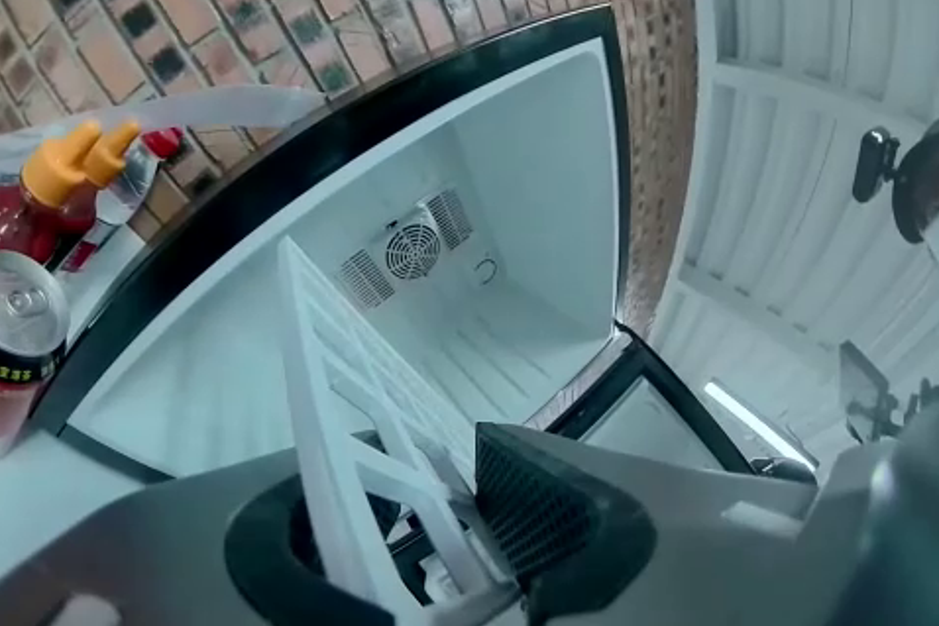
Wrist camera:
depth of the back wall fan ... 15.8 inches
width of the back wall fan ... 3.2 inches
